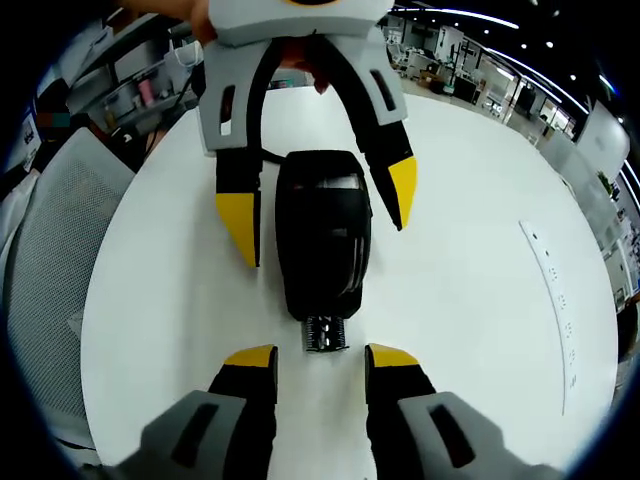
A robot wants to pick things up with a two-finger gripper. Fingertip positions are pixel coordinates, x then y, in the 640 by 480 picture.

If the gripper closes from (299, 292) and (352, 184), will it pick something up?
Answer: No

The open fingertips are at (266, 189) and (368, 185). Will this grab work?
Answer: No

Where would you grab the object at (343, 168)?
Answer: [[257, 253], [385, 247]]

